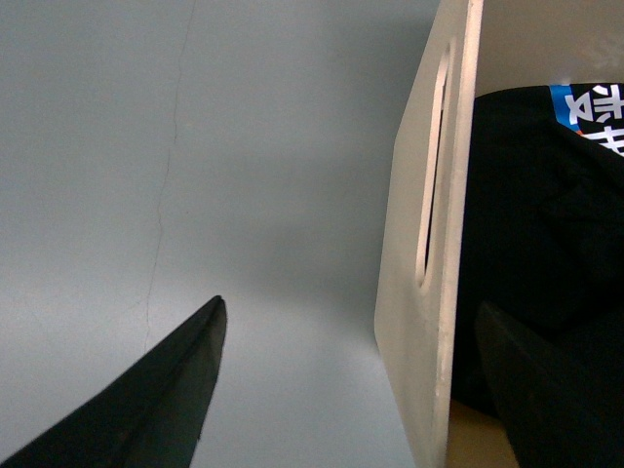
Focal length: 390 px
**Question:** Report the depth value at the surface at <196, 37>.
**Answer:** It's 34.0 centimeters away.

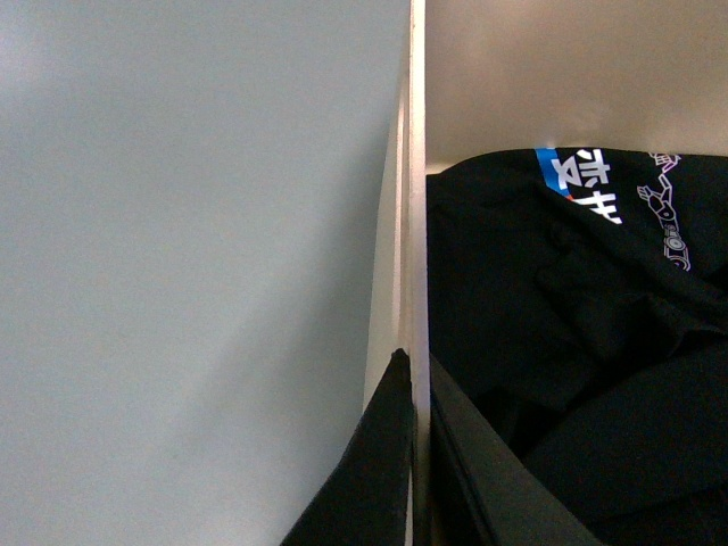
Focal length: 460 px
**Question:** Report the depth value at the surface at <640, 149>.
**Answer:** It's 29.3 centimeters away.

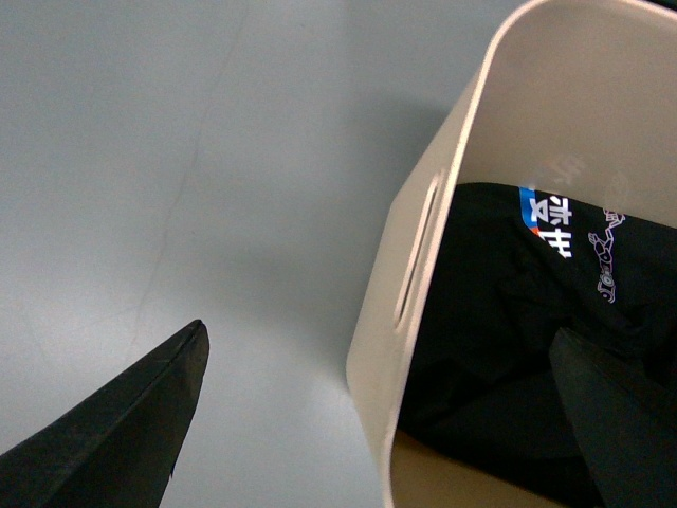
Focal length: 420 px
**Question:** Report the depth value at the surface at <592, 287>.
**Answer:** It's 35.2 centimeters away.

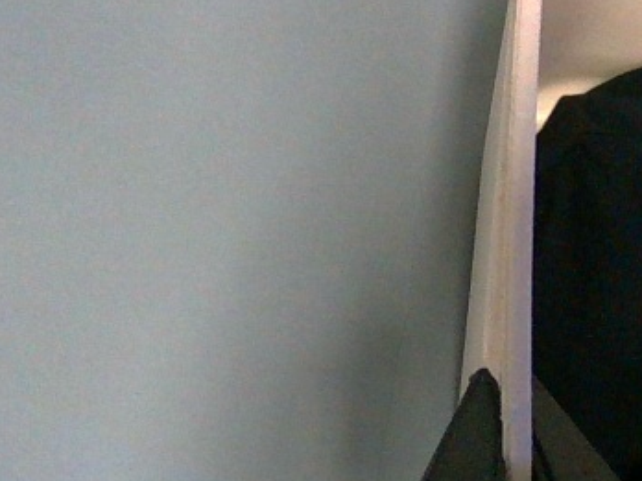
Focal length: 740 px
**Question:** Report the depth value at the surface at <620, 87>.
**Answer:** It's 28.3 centimeters away.

